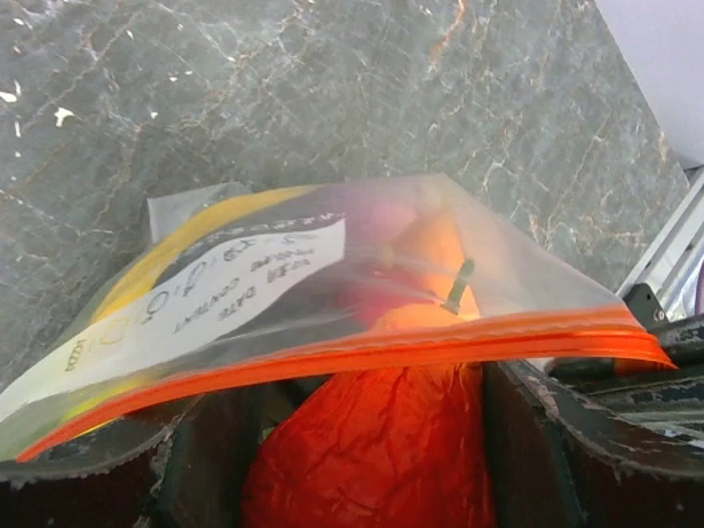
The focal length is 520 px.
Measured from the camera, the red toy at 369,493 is 10.1 cm away.
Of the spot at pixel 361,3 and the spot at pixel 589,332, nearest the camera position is the spot at pixel 589,332.
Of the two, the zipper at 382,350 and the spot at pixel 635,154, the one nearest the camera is the zipper at 382,350.
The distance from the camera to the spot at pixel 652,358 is 9.2 cm.
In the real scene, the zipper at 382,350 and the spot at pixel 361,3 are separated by 36.6 cm, point to point.
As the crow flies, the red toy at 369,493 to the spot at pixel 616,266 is 46.3 cm.
